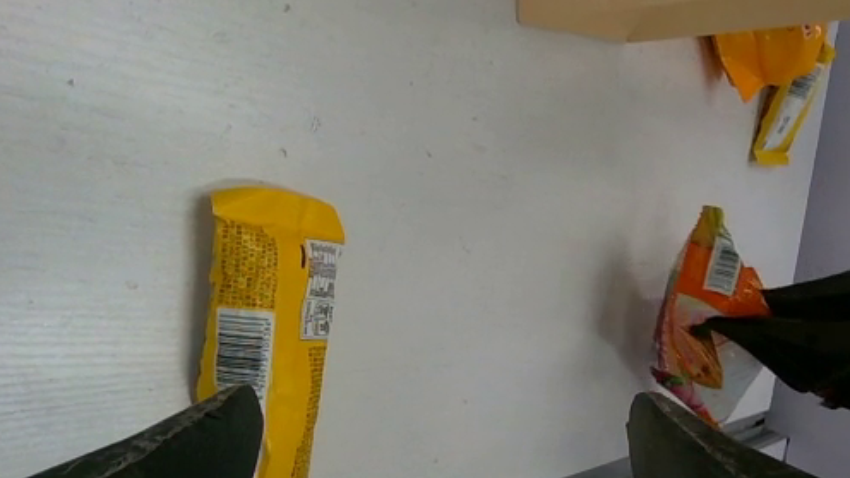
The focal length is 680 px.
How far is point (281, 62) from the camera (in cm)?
26.6
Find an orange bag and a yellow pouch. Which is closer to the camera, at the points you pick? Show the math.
Orange bag: pixel (701, 369), depth ~ 45.5 cm
Yellow pouch: pixel (278, 237), depth ~ 26.0 cm
Comparison: 26.0 < 45.5
Answer: yellow pouch
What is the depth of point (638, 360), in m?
0.527
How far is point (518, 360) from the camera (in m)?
0.415
